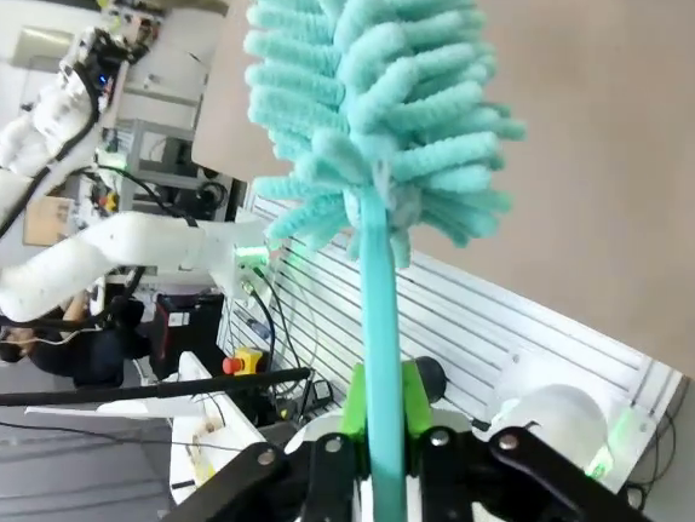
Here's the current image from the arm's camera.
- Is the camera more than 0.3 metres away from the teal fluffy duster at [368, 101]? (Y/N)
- N
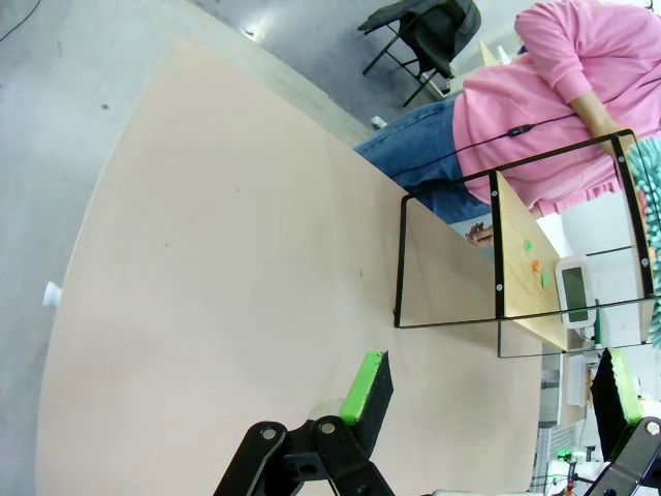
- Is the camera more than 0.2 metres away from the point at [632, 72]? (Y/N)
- Y
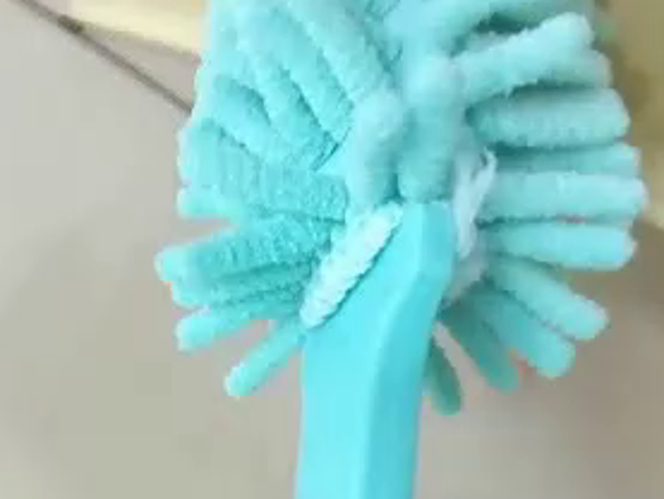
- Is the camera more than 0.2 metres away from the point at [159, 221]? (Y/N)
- Y
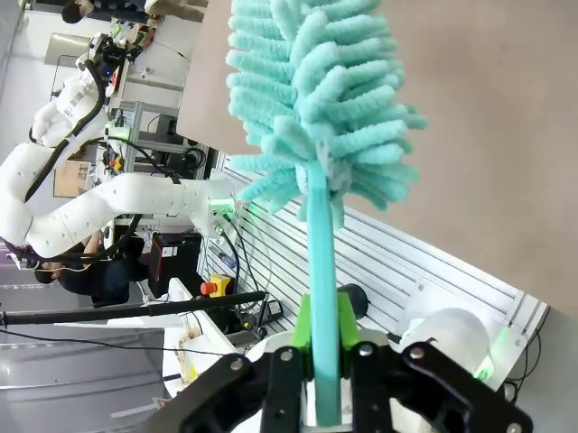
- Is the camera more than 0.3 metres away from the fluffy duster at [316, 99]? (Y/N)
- N
